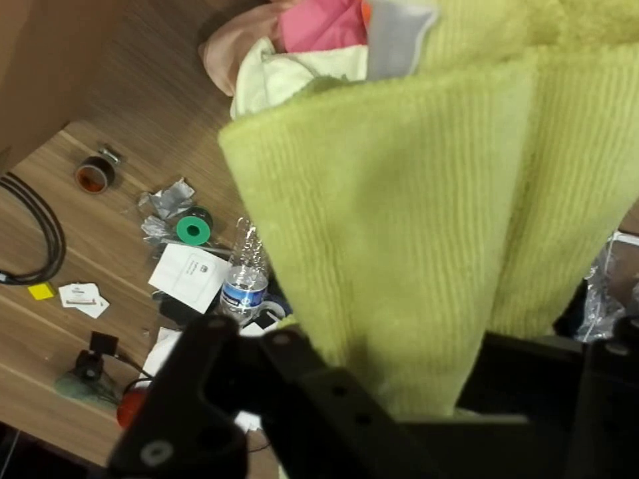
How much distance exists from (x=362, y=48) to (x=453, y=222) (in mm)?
451

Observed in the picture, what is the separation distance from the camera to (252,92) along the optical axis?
0.57 metres

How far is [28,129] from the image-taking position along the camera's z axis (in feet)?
1.60

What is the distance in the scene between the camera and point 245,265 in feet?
2.38

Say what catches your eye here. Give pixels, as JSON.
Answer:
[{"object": "cloth", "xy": [396, 219]}]

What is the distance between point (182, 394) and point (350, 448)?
0.126 ft

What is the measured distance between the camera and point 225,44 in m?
0.57

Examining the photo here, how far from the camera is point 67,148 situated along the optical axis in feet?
2.18

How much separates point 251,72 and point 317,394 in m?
0.52

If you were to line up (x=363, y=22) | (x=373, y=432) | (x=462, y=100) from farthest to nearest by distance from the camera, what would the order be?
1. (x=363, y=22)
2. (x=462, y=100)
3. (x=373, y=432)

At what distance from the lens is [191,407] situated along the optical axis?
9.5 cm

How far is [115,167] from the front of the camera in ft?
2.23

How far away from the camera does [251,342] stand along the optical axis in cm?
12.5

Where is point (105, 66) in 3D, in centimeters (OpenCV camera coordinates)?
(-26.8, -21.7, 60.6)

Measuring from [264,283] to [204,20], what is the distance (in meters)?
0.36

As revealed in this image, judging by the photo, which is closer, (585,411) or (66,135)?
(585,411)

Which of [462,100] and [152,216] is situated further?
[152,216]

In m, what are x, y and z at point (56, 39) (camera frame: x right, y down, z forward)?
(-0.225, -0.172, 0.414)
